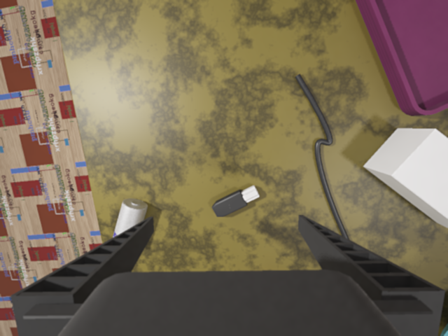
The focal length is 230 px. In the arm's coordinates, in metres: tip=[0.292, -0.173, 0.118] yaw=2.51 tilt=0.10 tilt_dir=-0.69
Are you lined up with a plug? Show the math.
Plug: at (234, 201)
Spot straight below the gripper: (233, 191)
Offset right in the image ≈ 0.002 m
Offset up in the image ≈ -0.008 m
Image right, in the arm's axes = (cos(yaw), sin(yaw)) = (cos(2.51), sin(2.51)) = (-0.807, 0.590)
Image up, in the arm's axes = (-sin(yaw), cos(yaw)) = (-0.590, -0.807)
Move = offset right * image right + offset up * image up = 0.002 * (-0.807, 0.590) + (-0.008) * (-0.590, -0.807) = (0.003, 0.008) m
Target = tip + move = (0.292, -0.173) + (0.003, 0.008) = (0.295, -0.165) m
Length of the move = sqrt(0.003^2 + 0.008^2) = 0.009 m
Lined up (within 0.02 m)? 0.009 < 0.02, so yes
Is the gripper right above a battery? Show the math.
Battery: at (130, 214)
Spot straight below the gripper: (233, 191)
Offset right in the image ≈ -0.105 m
Offset up in the image ≈ -0.020 m
Image right, in the arm's axes = (cos(yaw), sin(yaw)) = (cos(2.51), sin(2.51)) = (-0.807, 0.590)
Image up, in the arm's axes = (-sin(yaw), cos(yaw)) = (-0.590, -0.807)
Move = offset right * image right + offset up * image up = -0.105 * (-0.807, 0.590) + (-0.020) * (-0.590, -0.807) = (0.097, -0.046) m
Target = tip + move = (0.292, -0.173) + (0.097, -0.046) = (0.389, -0.219) m
Length of the move = sqrt(0.097^2 + (-0.046)^2) = 0.107 m
Lined up (within 0.02 m)? 0.107 >= 0.02, so no
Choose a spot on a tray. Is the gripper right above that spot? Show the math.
Tray: at (414, 49)
Spot straight below the gripper: (233, 191)
Offset right in the image ≈ 0.164 m
Offset up in the image ≈ 0.135 m
Image right, in the arm's axes = (cos(yaw), sin(yaw)) = (cos(2.51), sin(2.51)) = (-0.807, 0.590)
Image up, in the arm's axes = (-sin(yaw), cos(yaw)) = (-0.590, -0.807)
Move = offset right * image right + offset up * image up = 0.164 * (-0.807, 0.590) + 0.135 * (-0.590, -0.807) = (-0.212, -0.012) m
Target = tip + move = (0.292, -0.173) + (-0.212, -0.012) = (0.080, -0.185) m
Length of the move = sqrt((-0.212)^2 + (-0.012)^2) = 0.212 m
Lined up (within 0.02 m)? 0.212 >= 0.02, so no
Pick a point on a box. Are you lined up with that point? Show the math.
Box: at (416, 169)
Spot straight below the gripper: (233, 191)
Offset right in the image ≈ 0.148 m
Offset up in the image ≈ 0.033 m
Image right, in the arm's axes = (cos(yaw), sin(yaw)) = (cos(2.51), sin(2.51)) = (-0.807, 0.590)
Image up, in the arm's axes = (-sin(yaw), cos(yaw)) = (-0.590, -0.807)
Move = offset right * image right + offset up * image up = 0.148 * (-0.807, 0.590) + 0.033 * (-0.590, -0.807) = (-0.139, 0.061) m
Target = tip + move = (0.292, -0.173) + (-0.139, 0.061) = (0.153, -0.112) m
Length of the move = sqrt((-0.139)^2 + 0.061^2) = 0.152 m
Lined up (within 0.02 m)? 0.152 >= 0.02, so no
